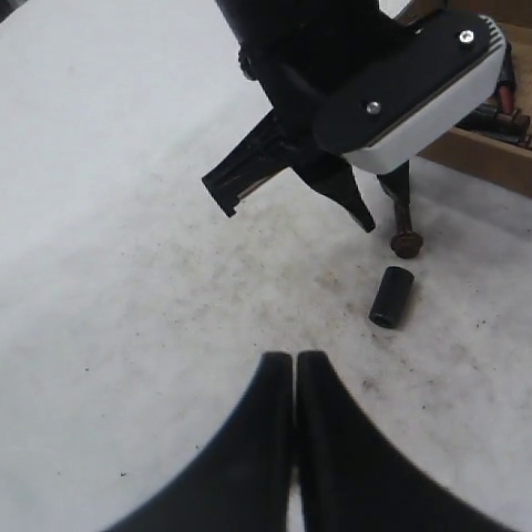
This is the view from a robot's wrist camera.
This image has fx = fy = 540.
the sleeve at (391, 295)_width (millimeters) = 19
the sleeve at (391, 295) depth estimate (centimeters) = 32.0
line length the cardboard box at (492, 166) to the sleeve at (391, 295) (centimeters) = 10.7
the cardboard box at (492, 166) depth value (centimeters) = 34.5
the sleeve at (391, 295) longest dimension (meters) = 0.037
